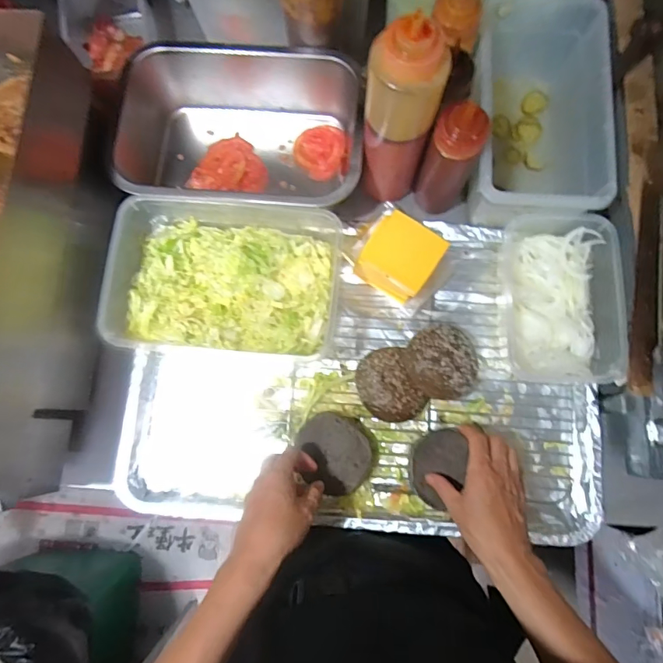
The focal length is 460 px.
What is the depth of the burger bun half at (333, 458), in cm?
55.3
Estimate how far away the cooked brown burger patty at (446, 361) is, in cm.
55.4
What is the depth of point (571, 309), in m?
0.539
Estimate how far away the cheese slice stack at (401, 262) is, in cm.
58.5
